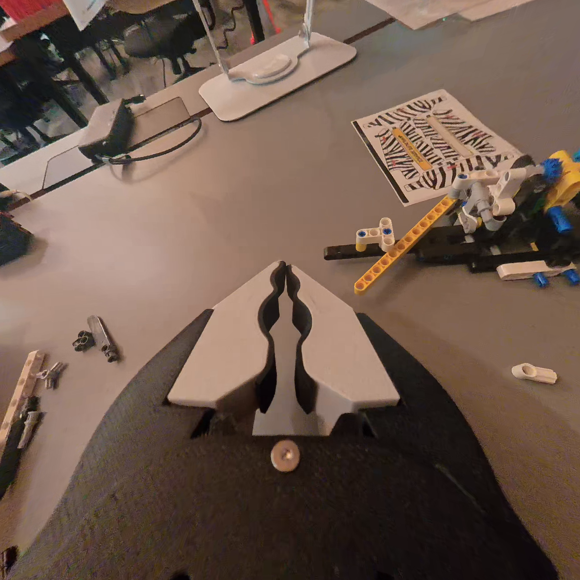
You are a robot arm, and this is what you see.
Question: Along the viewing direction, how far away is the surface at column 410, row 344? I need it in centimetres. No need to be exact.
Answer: roughly 16 centimetres

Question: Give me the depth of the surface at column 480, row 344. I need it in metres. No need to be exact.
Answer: roughly 0.15 metres

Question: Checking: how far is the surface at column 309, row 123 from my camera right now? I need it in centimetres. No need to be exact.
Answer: roughly 30 centimetres

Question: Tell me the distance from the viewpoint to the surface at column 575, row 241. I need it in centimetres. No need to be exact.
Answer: roughly 14 centimetres

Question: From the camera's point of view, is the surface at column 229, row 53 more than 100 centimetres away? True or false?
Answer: true

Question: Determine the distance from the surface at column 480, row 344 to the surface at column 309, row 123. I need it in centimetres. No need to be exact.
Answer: roughly 30 centimetres

